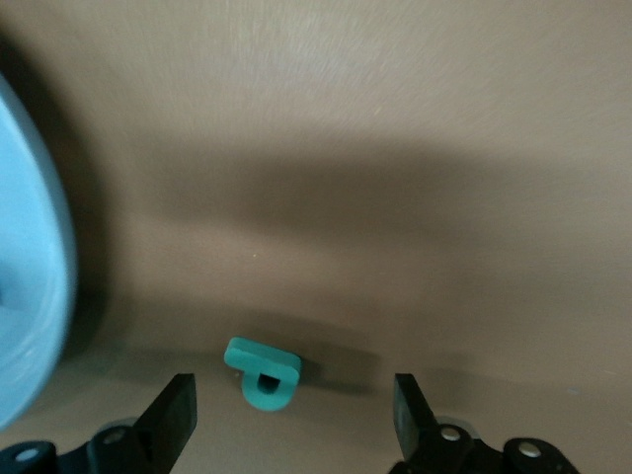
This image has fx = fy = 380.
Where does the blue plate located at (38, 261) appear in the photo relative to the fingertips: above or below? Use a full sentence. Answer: In the photo, the blue plate located at (38, 261) is above the fingertips.
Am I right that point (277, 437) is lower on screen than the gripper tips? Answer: Yes.
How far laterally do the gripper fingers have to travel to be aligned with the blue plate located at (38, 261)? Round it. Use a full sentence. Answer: The off-center distance of the blue plate located at (38, 261) from the gripper centerline is 0.09 m to the left.
